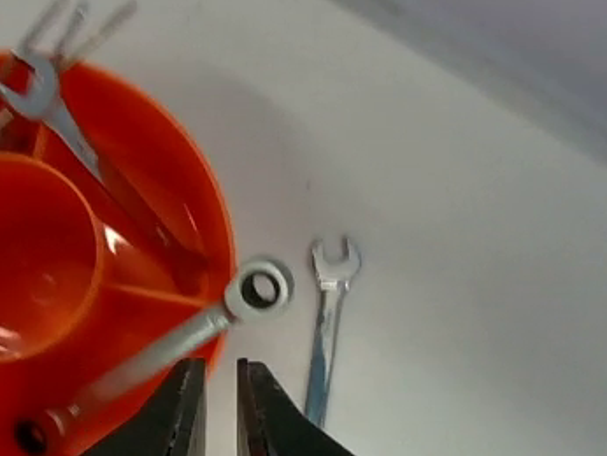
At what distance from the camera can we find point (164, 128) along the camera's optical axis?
0.239m

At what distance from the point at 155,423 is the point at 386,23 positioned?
1.012 feet

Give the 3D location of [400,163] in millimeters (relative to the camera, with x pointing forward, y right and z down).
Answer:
(355, 47, -31)

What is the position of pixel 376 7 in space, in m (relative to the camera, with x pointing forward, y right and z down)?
(0.373, 0.036, -0.113)

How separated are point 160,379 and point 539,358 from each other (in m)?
0.204

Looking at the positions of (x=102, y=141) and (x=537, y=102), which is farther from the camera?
(x=537, y=102)

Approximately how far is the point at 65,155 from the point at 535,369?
24.9cm

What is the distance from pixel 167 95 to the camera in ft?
1.100

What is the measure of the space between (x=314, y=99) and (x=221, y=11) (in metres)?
0.064

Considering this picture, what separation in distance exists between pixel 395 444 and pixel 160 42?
8.84 inches

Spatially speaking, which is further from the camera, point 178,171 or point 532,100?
point 532,100

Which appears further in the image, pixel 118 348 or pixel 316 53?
pixel 316 53

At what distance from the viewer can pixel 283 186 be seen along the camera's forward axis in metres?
0.340

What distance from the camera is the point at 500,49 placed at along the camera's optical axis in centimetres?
37.9

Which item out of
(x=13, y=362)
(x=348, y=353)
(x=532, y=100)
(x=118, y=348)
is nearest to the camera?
(x=13, y=362)

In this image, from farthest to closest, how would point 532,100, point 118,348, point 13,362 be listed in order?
point 532,100, point 118,348, point 13,362

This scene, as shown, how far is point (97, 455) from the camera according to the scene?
86mm

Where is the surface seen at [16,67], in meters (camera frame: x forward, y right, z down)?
(0.222, -0.095, -0.053)

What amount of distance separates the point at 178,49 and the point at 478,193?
0.543ft

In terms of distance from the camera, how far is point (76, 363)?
0.241 metres

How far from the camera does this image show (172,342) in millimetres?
225

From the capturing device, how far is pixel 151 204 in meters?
0.256

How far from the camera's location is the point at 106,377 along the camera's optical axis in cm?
23.8
